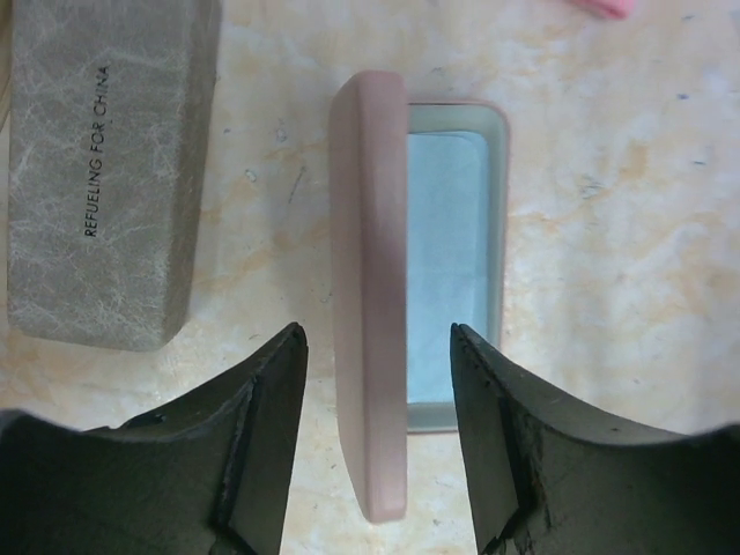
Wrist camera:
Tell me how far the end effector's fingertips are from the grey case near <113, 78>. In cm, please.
14.2 cm

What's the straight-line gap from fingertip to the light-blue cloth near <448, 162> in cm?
10.6 cm

